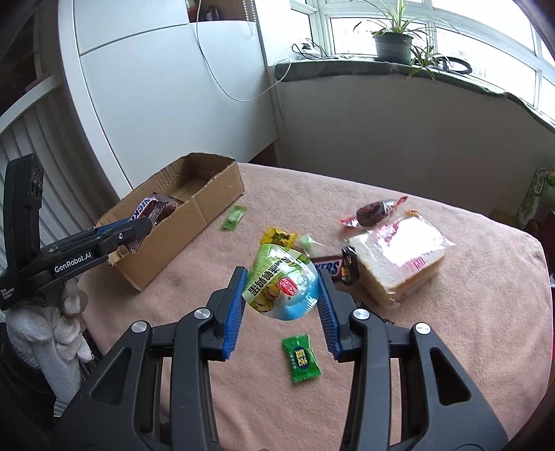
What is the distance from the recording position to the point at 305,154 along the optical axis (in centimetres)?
84.9

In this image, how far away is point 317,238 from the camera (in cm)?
27.2

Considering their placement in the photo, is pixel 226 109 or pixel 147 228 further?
pixel 226 109

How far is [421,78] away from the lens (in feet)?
1.39

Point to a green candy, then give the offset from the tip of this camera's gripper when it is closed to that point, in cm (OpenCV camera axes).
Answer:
[301, 357], offset (1.9, 8.7, 3.3)

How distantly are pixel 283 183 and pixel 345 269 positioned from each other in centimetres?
21.1

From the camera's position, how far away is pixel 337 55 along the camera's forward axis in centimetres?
103.1

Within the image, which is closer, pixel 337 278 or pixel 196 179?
pixel 337 278

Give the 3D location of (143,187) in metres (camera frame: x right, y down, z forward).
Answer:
(-0.266, -0.062, 0.356)

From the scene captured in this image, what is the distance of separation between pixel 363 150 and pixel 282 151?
0.36 meters

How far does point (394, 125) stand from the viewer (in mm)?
576

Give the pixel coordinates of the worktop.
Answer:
(451, 330)

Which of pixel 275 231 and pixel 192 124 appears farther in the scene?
pixel 192 124

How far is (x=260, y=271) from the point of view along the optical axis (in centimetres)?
10.8

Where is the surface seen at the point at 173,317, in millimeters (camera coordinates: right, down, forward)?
(-124, 116, 211)

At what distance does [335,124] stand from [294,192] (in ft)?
1.59

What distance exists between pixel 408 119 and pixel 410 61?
0.727 ft

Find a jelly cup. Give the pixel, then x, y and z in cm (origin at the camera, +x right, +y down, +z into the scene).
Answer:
(282,286), at (0.2, 3.2, 10.0)

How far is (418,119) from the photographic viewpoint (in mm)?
516

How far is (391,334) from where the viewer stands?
0.220 ft
